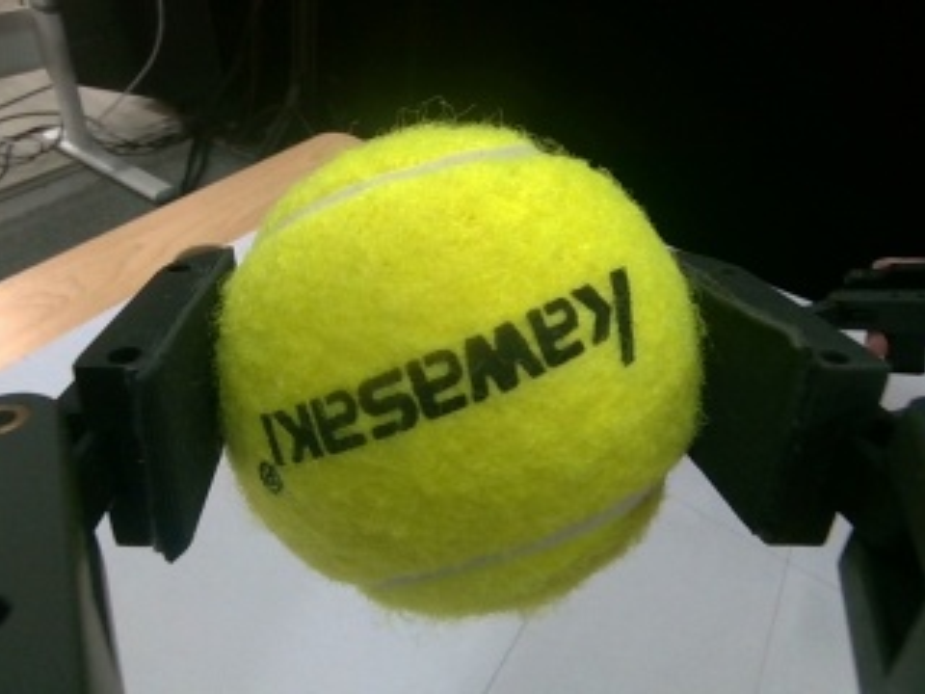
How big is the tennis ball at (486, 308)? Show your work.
Real size: about 5.1 cm
Endpoints: (346, 579), (565, 158)
Size in pixels = sqrt((565 - 346)^2 + (579 - 158)^2) = 475 px
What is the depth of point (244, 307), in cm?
6.7
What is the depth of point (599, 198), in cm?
6.6
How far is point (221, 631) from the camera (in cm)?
25.3
